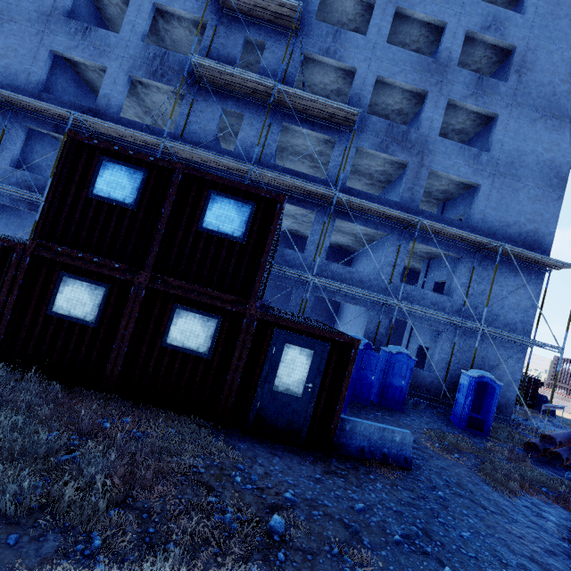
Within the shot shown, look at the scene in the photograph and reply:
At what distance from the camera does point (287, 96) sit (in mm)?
13594

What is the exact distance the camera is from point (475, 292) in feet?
48.6

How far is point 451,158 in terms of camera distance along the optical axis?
1504cm

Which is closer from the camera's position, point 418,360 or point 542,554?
point 542,554

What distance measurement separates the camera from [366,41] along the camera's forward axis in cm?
1504

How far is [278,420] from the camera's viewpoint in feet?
20.3

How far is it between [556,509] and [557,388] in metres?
28.8

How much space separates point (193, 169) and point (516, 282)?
1673 centimetres

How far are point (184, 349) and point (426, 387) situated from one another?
13.1 meters

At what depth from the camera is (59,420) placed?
15.6ft

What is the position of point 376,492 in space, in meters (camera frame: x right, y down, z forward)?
(1.72, 3.89, 5.37)

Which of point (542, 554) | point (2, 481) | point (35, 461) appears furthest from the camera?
point (542, 554)

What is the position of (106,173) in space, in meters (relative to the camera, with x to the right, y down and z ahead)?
(-3.89, -2.44, 6.21)

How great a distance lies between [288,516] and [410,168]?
15.7 metres

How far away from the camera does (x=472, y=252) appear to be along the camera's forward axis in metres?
14.9

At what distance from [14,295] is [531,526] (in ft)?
37.7

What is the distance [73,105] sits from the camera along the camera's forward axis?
14094 millimetres

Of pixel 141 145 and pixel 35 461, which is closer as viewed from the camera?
pixel 35 461

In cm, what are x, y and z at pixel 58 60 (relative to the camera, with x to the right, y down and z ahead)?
(-1205, -1196, 1516)

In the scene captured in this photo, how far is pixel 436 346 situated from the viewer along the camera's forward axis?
1488 cm

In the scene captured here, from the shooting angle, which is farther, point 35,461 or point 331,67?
point 331,67

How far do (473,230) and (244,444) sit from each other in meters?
15.4

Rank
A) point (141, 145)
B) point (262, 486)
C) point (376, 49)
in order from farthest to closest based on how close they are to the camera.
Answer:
point (376, 49), point (141, 145), point (262, 486)
